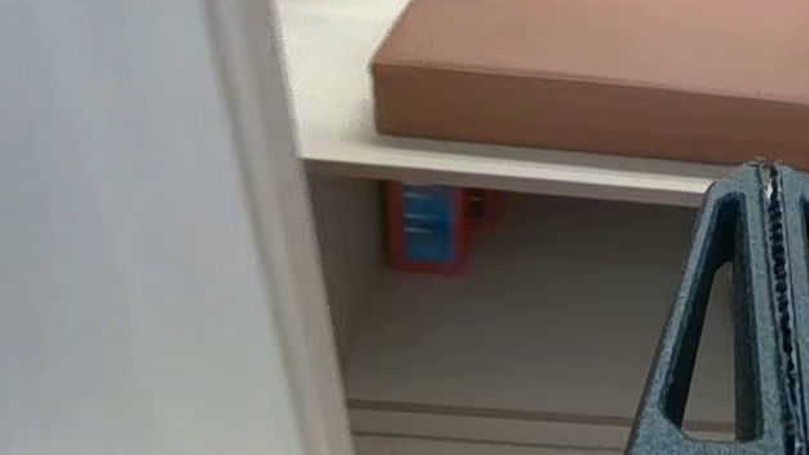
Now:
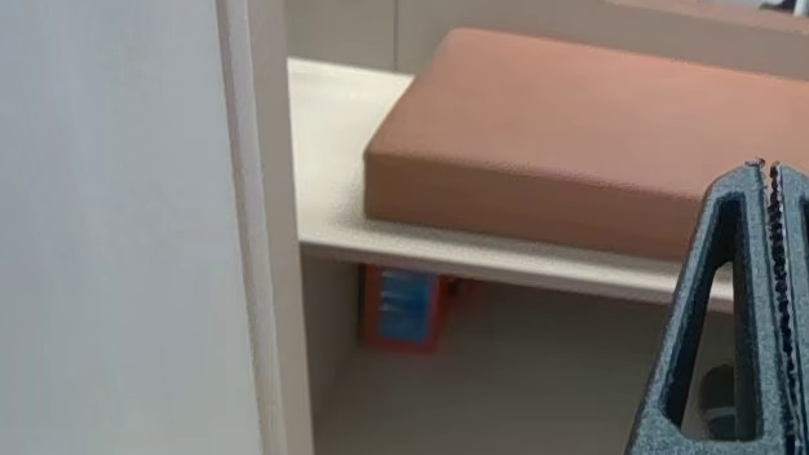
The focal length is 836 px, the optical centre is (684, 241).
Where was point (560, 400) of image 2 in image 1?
[590, 314]
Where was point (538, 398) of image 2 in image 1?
[568, 314]
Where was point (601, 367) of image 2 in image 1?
[630, 281]
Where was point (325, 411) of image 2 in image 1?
[356, 334]
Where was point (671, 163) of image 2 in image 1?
[689, 61]
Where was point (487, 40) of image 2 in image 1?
out of view
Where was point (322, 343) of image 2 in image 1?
[348, 266]
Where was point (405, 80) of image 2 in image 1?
out of view
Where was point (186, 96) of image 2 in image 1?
out of view
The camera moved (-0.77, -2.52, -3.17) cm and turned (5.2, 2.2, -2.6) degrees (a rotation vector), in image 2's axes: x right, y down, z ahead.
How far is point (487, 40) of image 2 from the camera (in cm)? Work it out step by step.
In image 1: out of view, so can't triangulate
Depth: about 118.0 cm
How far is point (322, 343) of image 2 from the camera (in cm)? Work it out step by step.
In image 1: (348, 266)
Lens distortion: small
Corrected for the turn = (348, 266) rotated by (-5.2, -2.2, 2.6) degrees = (305, 327)
Disparity in x = 305 - 322 = -17 px
Pixels from centre = 305 - 684 = -379 px
Depth = (focal length * move right - pixels from centre * move ahead) / disparity = (836 * (-0.77) - (-379) * (-3.17)) / (-17) = (-643.72 - 1201.43) / (-17) = -1845.15 / (-17) = 108.5 cm
